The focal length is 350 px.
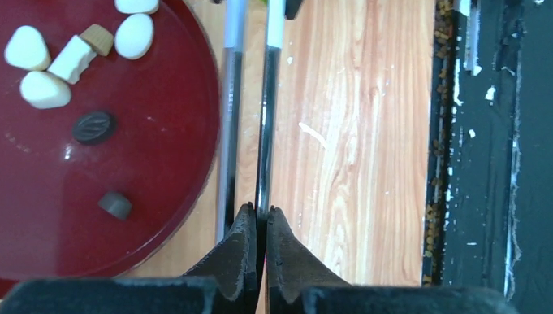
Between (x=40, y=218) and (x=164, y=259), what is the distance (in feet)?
0.353

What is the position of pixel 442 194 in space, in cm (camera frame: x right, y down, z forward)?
(15.9, 3.6, 33.8)

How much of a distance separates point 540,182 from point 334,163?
8.08 inches

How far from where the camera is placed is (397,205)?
327 mm

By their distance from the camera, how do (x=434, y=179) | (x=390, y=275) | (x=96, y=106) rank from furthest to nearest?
(x=434, y=179) > (x=390, y=275) > (x=96, y=106)

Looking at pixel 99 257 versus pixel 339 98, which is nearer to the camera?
pixel 99 257

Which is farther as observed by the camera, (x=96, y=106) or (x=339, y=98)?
(x=339, y=98)

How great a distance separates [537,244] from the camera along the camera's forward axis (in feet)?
1.108

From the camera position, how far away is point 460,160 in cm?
33.9

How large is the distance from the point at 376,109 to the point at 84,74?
26.1cm

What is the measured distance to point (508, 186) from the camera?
13.42 inches

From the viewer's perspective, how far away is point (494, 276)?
0.331m

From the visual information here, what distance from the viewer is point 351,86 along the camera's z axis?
1.084 ft

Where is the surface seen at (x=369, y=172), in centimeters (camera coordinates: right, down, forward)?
(8.5, 1.5, 32.6)

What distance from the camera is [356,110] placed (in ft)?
1.080

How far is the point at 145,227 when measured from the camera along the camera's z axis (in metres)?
0.292

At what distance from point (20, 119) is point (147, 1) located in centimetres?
14.5
